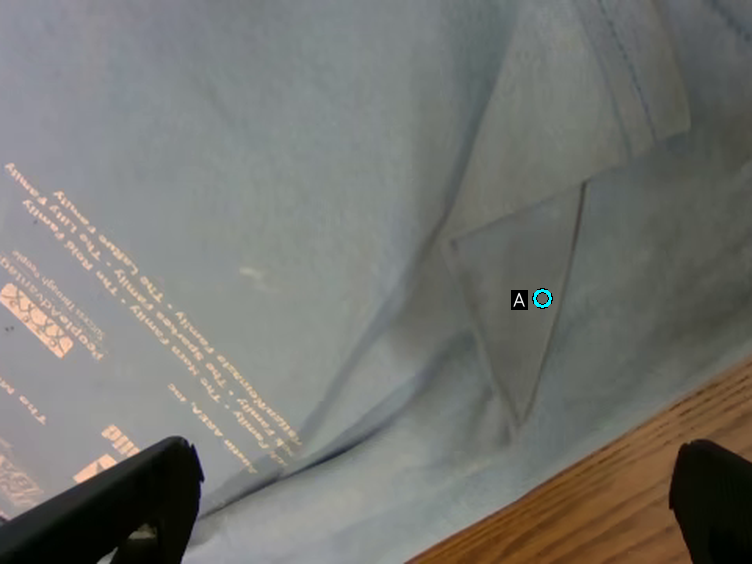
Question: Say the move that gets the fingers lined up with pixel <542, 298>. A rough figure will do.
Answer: Slide 3 centimetres to the right and 0 centimetres up.

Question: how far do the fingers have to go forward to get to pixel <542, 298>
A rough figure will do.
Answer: Pixel <542, 298>: 7 centimetres.

